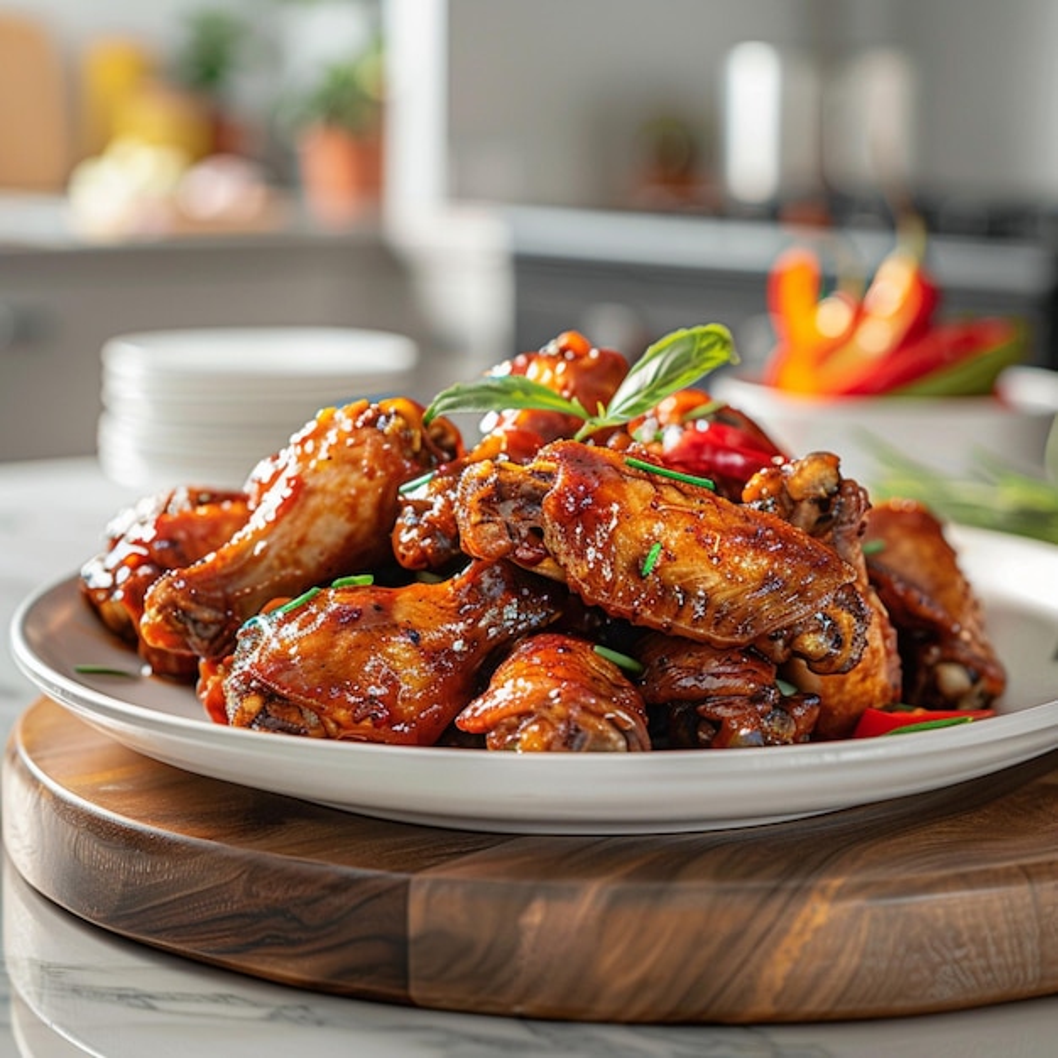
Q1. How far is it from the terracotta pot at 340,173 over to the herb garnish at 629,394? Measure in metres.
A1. A straight line from the terracotta pot at 340,173 to the herb garnish at 629,394 would be 1.87 metres long.

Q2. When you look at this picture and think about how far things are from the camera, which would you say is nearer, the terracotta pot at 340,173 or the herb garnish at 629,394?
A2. Checking the terracotta pot at 340,173 against the herb garnish at 629,394, the one with less depth is the herb garnish.

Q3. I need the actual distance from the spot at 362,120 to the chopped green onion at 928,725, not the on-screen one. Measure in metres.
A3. A string stretched from the spot at 362,120 to the chopped green onion at 928,725 would measure 1.93 metres.

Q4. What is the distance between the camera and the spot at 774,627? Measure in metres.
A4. Looking through the camera, the spot at 774,627 is about 0.62 metres away.

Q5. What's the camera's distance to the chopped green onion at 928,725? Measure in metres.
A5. The z-distance from the camera to the chopped green onion at 928,725 is 0.64 metres.

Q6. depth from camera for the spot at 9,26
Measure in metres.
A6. Looking through the camera, the spot at 9,26 is about 2.44 metres away.

